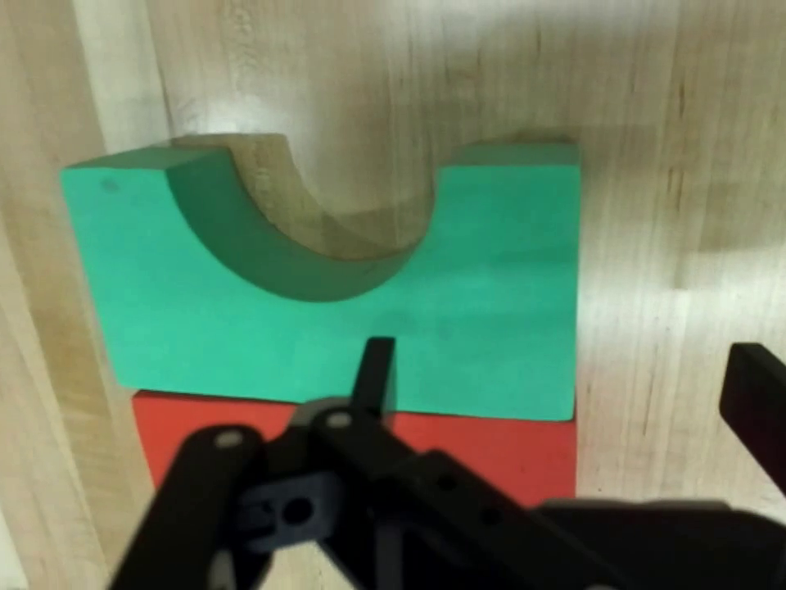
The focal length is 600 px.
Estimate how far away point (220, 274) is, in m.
0.179
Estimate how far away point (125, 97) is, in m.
0.203
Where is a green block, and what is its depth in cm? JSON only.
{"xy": [322, 344], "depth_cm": 18.2}
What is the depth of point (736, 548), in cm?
8.6
